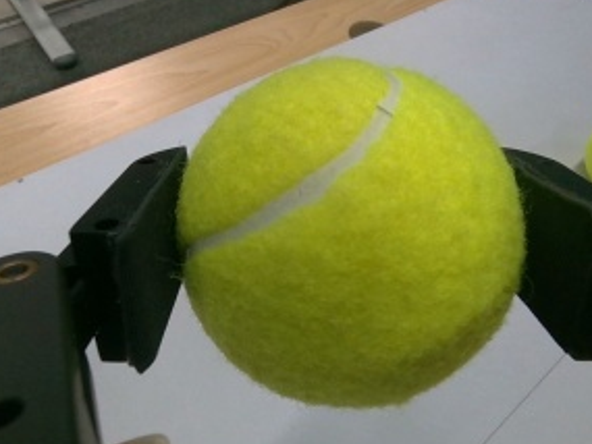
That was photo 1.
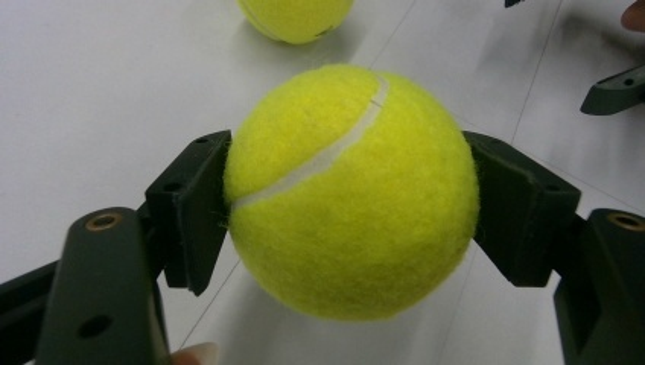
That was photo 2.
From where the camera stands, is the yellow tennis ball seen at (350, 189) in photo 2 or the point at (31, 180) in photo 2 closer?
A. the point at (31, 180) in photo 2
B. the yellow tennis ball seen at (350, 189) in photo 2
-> B
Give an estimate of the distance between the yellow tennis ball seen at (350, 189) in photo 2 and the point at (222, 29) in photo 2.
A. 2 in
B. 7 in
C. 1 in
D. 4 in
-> B
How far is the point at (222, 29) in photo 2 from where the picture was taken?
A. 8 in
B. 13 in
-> A
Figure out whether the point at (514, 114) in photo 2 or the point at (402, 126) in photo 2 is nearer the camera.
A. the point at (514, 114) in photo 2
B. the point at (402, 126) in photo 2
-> B
